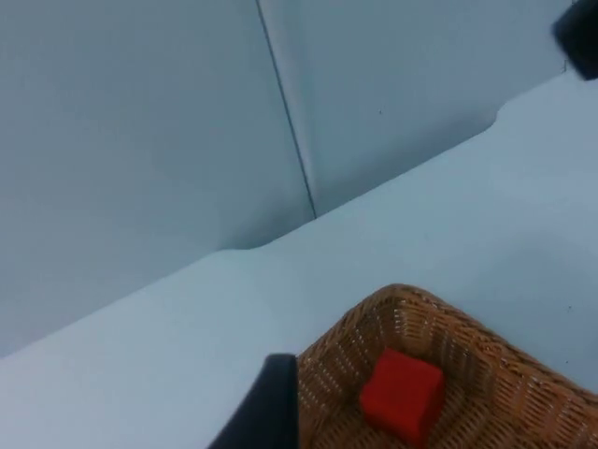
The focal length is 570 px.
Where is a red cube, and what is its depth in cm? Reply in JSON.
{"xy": [401, 394], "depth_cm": 44.4}
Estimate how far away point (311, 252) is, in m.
0.659
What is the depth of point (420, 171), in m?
0.722
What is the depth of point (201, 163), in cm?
60.5
